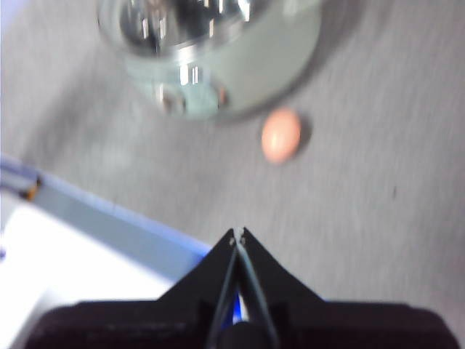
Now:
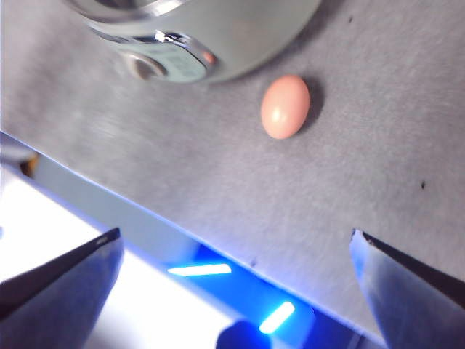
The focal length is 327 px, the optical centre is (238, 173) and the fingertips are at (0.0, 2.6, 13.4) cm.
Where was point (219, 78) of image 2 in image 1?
[227, 113]
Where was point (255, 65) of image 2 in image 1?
[257, 103]
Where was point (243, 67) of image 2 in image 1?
[247, 105]
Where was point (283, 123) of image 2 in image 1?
[280, 149]
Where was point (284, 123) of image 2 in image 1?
[280, 149]
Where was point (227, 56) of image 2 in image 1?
[236, 93]
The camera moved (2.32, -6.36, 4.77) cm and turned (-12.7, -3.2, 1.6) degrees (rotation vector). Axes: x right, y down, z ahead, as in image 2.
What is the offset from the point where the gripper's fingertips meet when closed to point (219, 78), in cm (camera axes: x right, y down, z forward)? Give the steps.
Same point in image 1: (227, 113)
Lens distortion: small
Corrected for the turn = (227, 113) rotated by (12.7, 3.2, -1.6) degrees = (242, 34)
Shift in y = 34 - 78 = -44 px
Pixels from centre = 34 - 173 = -139 px
Depth = (focal length × move down - pixels from centre × move ahead) / shift = (327 × (-6.36) - (-139) × 4.77) / (-44) = (-2079.72 - (-663.03)) / (-44) = -1416.69 / (-44) = 32.2 cm
Right of the camera = (x - centre x) × depth / focal length = (219 - 238) × 32.2 / 327 = -1.9 cm
Down from the camera = (y - centre y) × depth / focal length = (78 - 173) × 32.2 / 327 = -9.4 cm
From the fingertips = (right, down, depth) - fingertips = (-1.9, -9.4, 32.2) - (0.0, 2.6, 13.4) = (-1.9, -12.0, 18.8) cm
Would closing now pinch that exact spot? no
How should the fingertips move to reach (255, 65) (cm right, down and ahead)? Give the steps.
Same point in image 1: (257, 103)
Lens distortion: small
Corrected for the turn = (257, 103) rotated by (12.7, 3.2, -1.6) degrees = (274, 21)
Shift in y = 21 - 65 = -44 px
Pixels from centre = 21 - 173 = -152 px
Depth = (focal length × move down - pixels from centre × move ahead) / shift = (327 × (-6.36) - (-152) × 4.77) / (-44) = (-2079.72 - (-725.04)) / (-44) = -1354.68 / (-44) = 30.8 cm
Right of the camera = (x - centre x) × depth / focal length = (255 - 238) × 30.8 / 327 = 1.6 cm
Down from the camera = (y - centre y) × depth / focal length = (65 - 173) × 30.8 / 327 = -10.2 cm
From the fingertips = (right, down, depth) - fingertips = (1.6, -10.2, 30.8) - (0.0, 2.6, 13.4) = (1.6, -12.8, 17.4) cm
Would closing now pinch that exact spot? no
